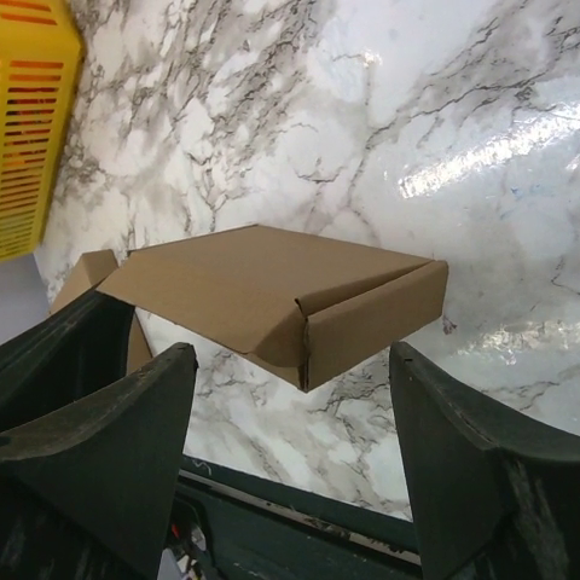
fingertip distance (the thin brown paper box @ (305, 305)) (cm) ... 1.7
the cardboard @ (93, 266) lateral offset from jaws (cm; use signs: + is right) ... -20.3
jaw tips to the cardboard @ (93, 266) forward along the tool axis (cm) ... 23.6
